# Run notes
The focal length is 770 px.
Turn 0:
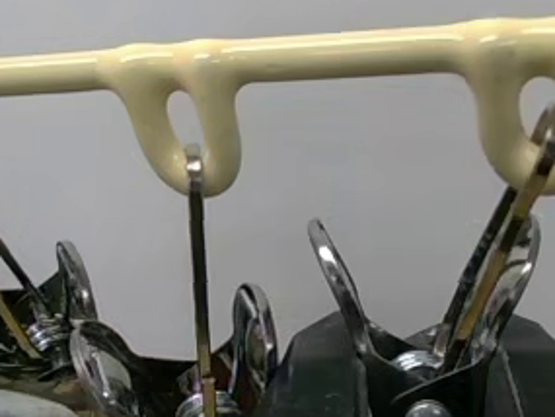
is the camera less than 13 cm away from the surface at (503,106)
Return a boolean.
true

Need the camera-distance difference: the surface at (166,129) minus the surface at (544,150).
about 2.3 cm

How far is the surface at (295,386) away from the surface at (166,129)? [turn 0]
about 4.6 cm

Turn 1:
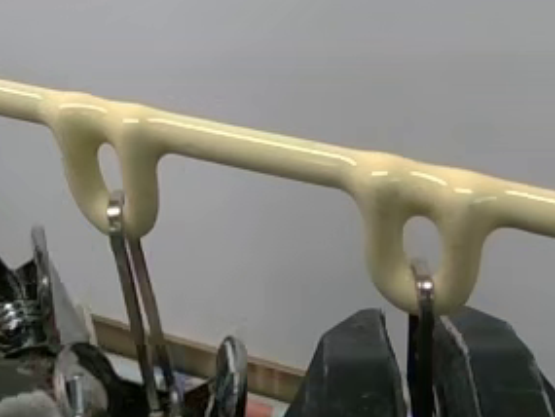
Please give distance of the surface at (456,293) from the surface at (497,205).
about 1.2 cm

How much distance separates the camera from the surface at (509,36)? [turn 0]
about 8.3 cm

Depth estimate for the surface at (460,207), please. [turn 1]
about 8.9 cm

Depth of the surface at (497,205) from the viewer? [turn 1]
about 8.9 cm

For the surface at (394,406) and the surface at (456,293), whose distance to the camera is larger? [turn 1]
the surface at (456,293)

